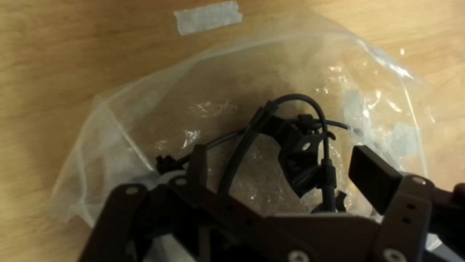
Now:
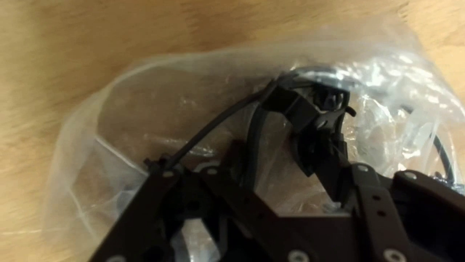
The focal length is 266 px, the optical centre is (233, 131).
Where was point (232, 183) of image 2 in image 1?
on the gripper
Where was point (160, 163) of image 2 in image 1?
moved
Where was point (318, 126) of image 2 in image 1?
moved
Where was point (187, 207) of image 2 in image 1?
on the gripper
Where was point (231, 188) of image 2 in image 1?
on the gripper
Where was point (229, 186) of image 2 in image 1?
on the gripper
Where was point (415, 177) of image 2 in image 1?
on the gripper
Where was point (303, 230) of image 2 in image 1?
on the gripper
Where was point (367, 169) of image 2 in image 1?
on the gripper
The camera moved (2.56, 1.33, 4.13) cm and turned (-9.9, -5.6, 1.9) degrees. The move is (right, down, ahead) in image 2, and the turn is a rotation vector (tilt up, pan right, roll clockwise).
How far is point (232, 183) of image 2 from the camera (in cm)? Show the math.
In image 1: it moves with the camera, so can't triangulate
Depth by eye ≈ 11.0 cm
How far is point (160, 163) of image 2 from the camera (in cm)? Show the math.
In image 1: it moved, so can't triangulate
Depth by eye ≈ 15.6 cm
